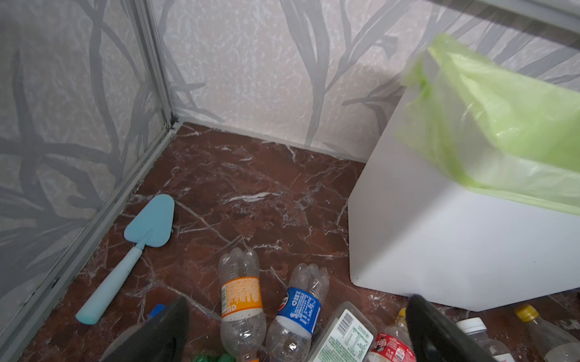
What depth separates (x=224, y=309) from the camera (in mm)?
306

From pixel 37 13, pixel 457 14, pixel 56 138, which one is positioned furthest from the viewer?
pixel 457 14

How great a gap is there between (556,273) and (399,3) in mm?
465

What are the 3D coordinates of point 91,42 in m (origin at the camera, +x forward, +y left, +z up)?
(0.384, 0.330, 0.216)

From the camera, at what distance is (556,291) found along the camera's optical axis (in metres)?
0.304

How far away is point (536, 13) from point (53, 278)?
91.5cm

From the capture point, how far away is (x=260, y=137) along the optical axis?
0.613 m

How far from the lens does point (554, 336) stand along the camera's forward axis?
37.3 cm

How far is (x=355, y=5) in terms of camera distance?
418mm

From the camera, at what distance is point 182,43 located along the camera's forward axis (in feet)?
1.643

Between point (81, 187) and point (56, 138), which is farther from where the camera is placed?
point (81, 187)

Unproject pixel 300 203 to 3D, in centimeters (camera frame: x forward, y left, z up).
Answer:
(49.6, -2.4, -4.7)

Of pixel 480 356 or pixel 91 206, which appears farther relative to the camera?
pixel 91 206

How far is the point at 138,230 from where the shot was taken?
15.28 inches

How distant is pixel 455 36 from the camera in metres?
0.431

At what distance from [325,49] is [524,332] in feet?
2.168

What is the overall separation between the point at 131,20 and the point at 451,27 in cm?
62.6

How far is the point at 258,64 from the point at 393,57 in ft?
0.980

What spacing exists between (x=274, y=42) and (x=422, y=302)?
0.516m

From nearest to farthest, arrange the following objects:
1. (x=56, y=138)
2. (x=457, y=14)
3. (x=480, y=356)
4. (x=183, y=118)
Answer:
(x=480, y=356), (x=56, y=138), (x=457, y=14), (x=183, y=118)

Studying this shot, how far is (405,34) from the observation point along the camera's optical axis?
0.439 m

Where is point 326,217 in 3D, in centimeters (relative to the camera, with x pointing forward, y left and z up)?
(48.5, -8.1, -7.7)

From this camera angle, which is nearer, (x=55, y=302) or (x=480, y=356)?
(x=480, y=356)
